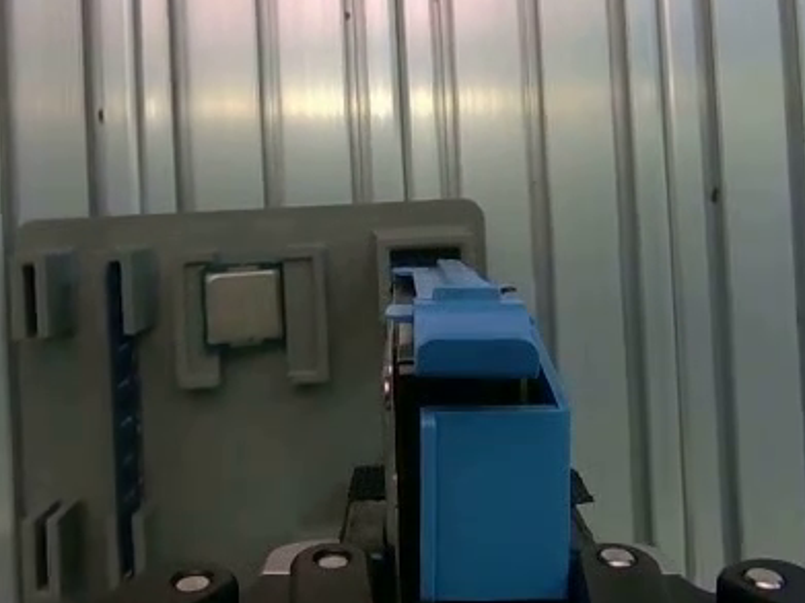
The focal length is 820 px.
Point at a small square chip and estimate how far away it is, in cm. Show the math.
Location: (241, 303)
Edge pixels: (204, 307), (281, 307)
Size in the image = 281 - 204 = 77 px
Physical size ≈ 3.2 cm
Distance from the camera = focal length * physical size / size in the image = 820 * 3.2 / 77 = 34.1 cm
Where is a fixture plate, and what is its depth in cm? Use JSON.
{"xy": [248, 492], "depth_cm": 35.8}
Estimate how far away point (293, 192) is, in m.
0.369
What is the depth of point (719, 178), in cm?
37.8
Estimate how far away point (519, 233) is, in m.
0.371
